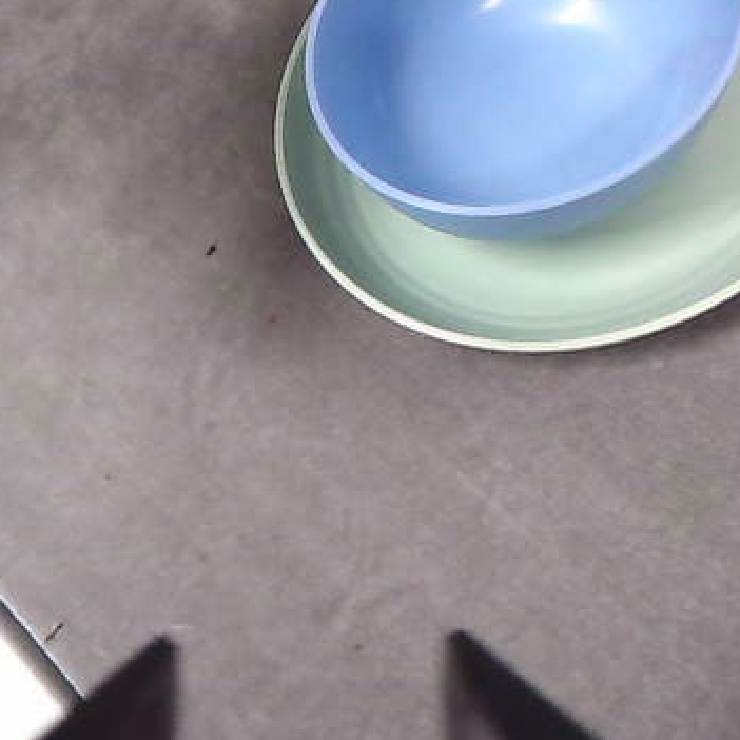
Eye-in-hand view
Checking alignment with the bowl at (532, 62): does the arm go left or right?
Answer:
right
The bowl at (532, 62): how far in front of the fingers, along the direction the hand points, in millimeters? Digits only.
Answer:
270
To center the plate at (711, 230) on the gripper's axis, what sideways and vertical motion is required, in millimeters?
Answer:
right 128 / up 24
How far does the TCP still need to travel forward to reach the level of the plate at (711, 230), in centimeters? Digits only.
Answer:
20.2
